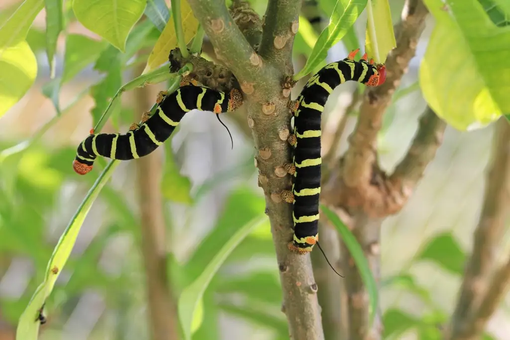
### Please tell me the depth of the green leaf seen at 207,275 as seen from the camera.
A) 5.3 in
B) 29.6 in
C) 16.7 in
D) 9.4 in
C) 16.7 in

